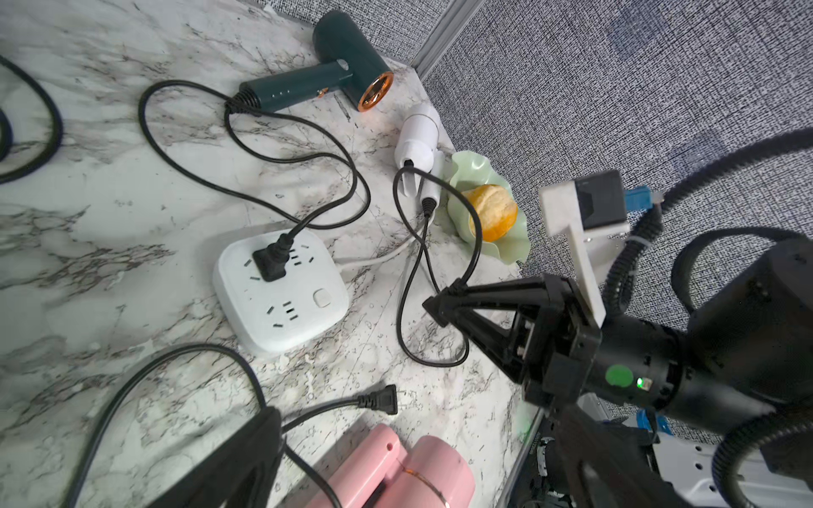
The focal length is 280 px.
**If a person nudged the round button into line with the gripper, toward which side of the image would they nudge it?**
right

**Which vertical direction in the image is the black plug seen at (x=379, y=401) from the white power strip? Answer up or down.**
down

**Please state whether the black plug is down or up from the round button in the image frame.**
down

